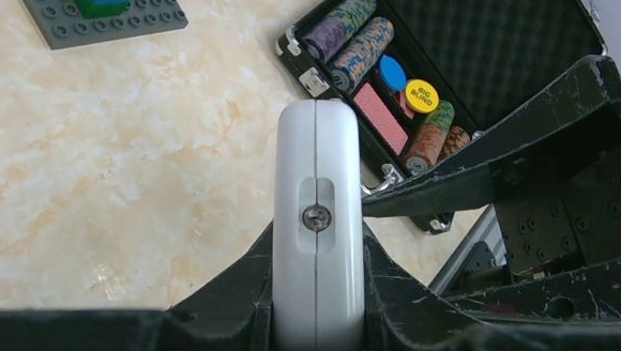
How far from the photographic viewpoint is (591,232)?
0.582ft

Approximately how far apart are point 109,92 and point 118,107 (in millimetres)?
13

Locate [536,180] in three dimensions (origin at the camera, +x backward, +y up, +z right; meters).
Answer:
(-0.206, -0.002, 0.102)

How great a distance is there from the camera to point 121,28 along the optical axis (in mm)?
377

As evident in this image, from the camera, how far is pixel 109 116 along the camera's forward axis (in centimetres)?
35.7

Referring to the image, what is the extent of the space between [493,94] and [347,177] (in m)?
0.65

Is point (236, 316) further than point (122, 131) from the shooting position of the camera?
No

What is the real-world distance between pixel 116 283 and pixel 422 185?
0.23 metres

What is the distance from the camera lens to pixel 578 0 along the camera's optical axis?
0.59 metres

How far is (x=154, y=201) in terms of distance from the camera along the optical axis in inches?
14.09

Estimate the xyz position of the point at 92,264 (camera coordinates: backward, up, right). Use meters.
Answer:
(-0.313, -0.060, -0.146)

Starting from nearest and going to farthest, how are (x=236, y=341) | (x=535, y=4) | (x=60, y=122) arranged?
(x=236, y=341) → (x=60, y=122) → (x=535, y=4)

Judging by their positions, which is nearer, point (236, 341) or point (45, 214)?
point (236, 341)

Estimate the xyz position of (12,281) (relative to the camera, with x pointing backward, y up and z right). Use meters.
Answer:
(-0.279, -0.064, -0.179)

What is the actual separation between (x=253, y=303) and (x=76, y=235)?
0.27 meters

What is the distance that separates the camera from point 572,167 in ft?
0.61

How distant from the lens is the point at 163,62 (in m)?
0.41

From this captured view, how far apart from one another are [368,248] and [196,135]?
0.31 meters

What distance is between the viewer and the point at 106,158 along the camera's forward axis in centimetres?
34.4

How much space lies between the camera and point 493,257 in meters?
0.65

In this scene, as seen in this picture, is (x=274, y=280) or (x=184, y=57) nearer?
(x=274, y=280)

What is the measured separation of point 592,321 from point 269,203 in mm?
312

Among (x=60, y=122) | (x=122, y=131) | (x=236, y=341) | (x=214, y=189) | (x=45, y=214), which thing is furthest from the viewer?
(x=214, y=189)
